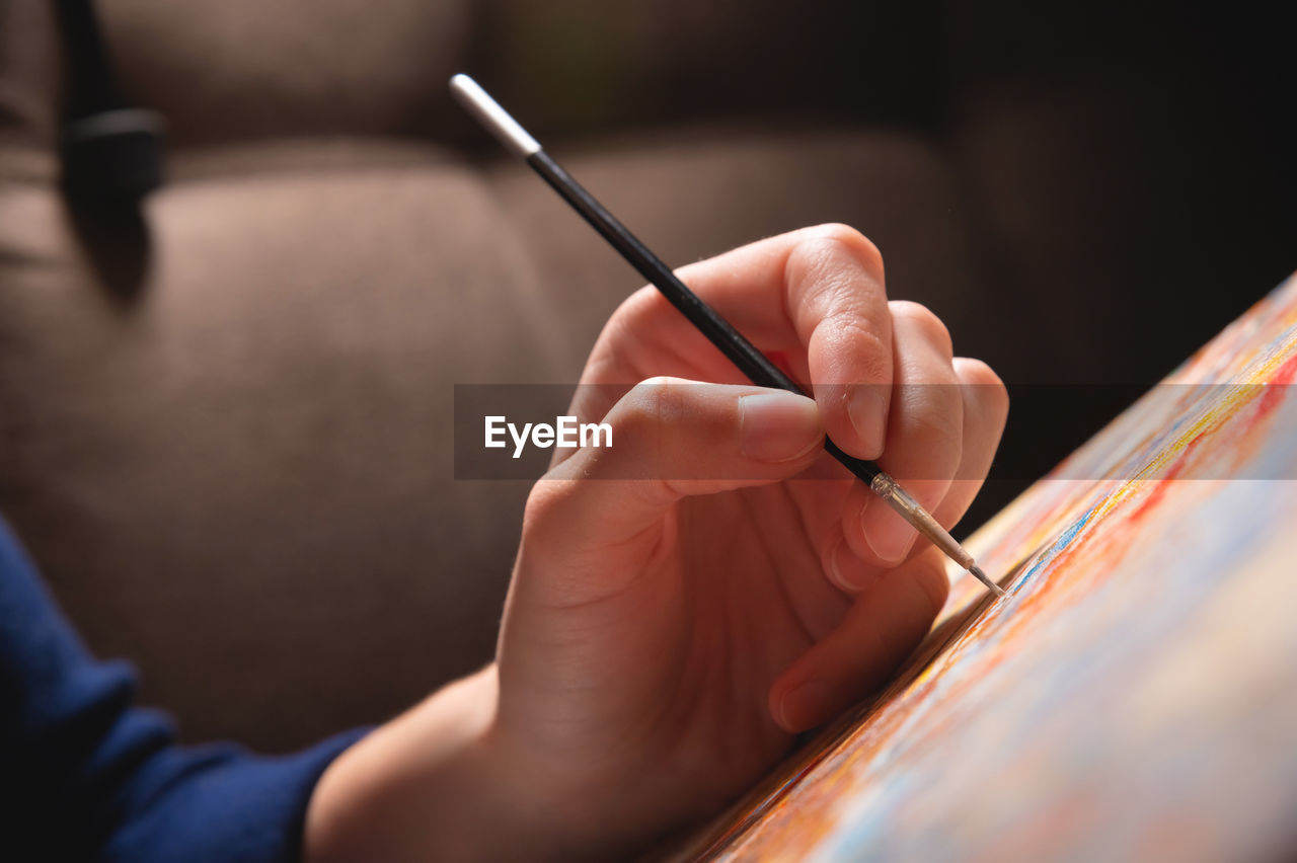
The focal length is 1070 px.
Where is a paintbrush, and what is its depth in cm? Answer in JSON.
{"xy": [695, 309], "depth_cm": 22.6}
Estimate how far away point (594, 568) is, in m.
0.23
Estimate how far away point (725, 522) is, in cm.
27.7
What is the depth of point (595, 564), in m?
0.23
